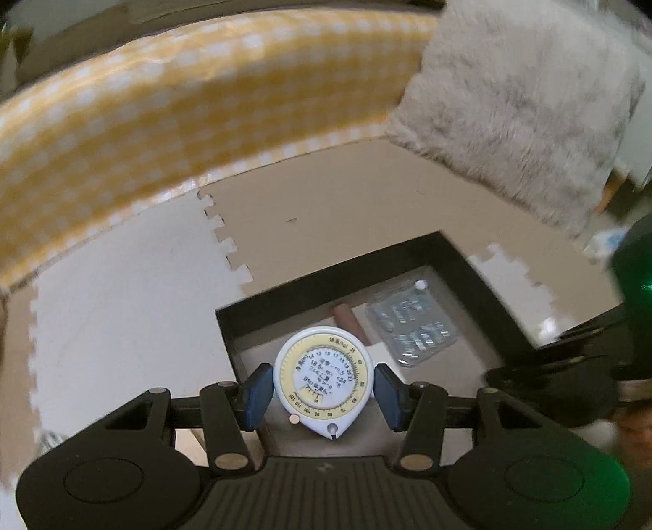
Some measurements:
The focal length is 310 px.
1. Locate a white tape measure with one point.
323,384
2. Distance of the spot at 147,96 relative to the spot at 248,366? Roughly is fine. Write numbers in words.
thirty centimetres
3. Quick one: depth of the spot at 181,345? Roughly is fine. Write numbers in words.
twenty-six centimetres
4. Does this frame include the yellow-and-white checked cloth?
yes
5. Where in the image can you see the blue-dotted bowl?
no blue-dotted bowl in view
